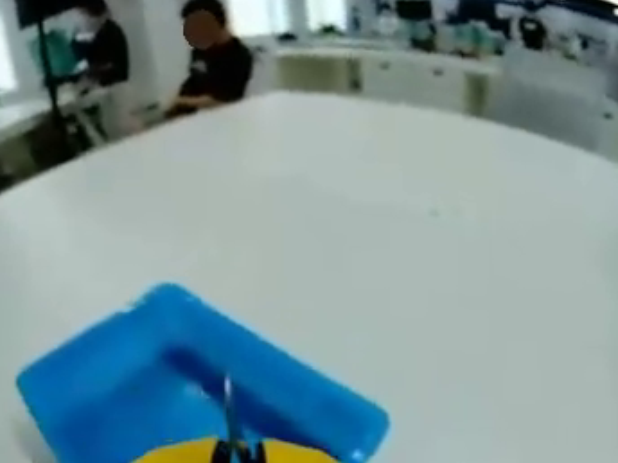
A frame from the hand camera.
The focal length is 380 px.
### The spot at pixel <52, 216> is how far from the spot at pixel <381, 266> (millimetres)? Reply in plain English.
The straight-line distance between the spot at pixel <381, 266> and the spot at pixel <52, 216> is 451 mm.

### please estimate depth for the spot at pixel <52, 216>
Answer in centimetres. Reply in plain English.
The spot at pixel <52, 216> has a depth from the camera of 45.9 cm.

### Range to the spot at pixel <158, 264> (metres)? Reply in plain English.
From the viewpoint of this photo, the spot at pixel <158, 264> is 0.352 m away.

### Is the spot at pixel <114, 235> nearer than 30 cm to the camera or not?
No

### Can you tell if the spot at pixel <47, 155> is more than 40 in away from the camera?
Yes

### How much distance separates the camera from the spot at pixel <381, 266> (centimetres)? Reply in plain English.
The estimated depth of the spot at pixel <381, 266> from the camera is 34.7 cm.

